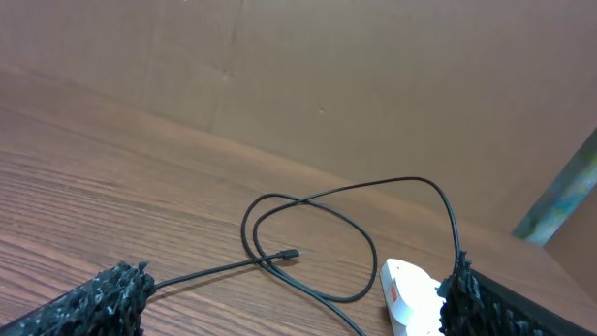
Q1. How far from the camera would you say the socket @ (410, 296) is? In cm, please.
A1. 31.5

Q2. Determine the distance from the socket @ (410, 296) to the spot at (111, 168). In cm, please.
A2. 40.6

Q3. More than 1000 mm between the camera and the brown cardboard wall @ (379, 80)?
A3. Nope.

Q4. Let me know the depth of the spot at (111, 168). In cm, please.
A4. 42.8

